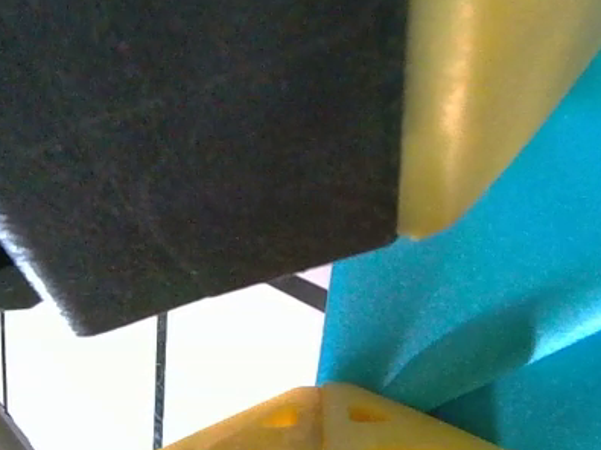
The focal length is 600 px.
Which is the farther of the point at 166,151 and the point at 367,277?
the point at 367,277

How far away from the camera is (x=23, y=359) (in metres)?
0.203

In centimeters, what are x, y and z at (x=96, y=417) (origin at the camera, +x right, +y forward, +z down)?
(-5.6, 16.6, 5.2)

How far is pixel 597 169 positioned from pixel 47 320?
0.536 feet

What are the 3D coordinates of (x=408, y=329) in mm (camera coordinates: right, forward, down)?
(15, 85, 15)

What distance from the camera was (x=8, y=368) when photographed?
21.5 centimetres

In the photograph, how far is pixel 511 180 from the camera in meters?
0.072

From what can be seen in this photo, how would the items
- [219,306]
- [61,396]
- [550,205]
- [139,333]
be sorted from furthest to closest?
[61,396], [139,333], [219,306], [550,205]

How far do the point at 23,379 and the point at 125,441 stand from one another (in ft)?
0.232

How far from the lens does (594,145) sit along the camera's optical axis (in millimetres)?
64

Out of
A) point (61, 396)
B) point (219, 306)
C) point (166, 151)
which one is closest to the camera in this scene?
point (166, 151)

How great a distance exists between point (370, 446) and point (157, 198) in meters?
0.044

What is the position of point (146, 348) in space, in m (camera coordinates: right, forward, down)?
(-0.036, 0.141, 0.029)

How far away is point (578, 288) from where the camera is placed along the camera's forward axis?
0.070 meters

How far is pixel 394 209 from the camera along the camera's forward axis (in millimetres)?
49

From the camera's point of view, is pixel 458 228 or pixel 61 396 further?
pixel 61 396

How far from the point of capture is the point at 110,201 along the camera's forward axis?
0.045 m

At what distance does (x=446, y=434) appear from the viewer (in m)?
0.074

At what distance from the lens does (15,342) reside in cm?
20.6

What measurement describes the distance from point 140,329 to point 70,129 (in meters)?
0.109

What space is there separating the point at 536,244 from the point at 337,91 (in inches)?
1.72

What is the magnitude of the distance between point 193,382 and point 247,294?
0.029m

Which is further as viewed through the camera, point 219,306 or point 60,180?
point 219,306
